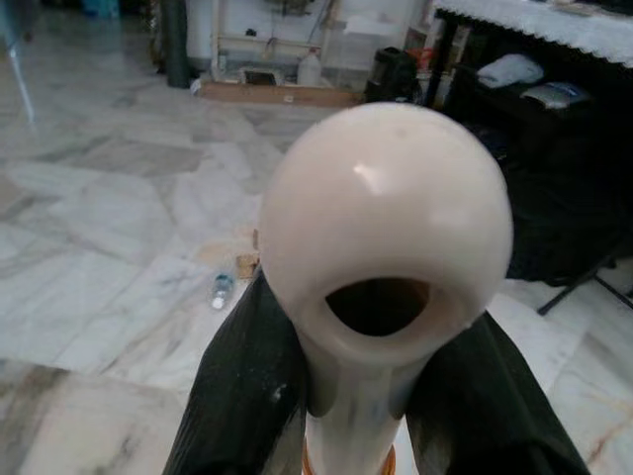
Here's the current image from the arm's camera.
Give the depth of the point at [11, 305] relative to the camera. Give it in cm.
98.8 cm
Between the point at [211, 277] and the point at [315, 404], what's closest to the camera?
The point at [315, 404]
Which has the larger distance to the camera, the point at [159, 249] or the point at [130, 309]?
The point at [159, 249]
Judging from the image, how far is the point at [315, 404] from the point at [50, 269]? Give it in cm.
126.5 cm
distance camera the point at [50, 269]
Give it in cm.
109.9 cm
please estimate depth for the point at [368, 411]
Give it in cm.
7.4 cm
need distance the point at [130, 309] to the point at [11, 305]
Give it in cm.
27.6 cm
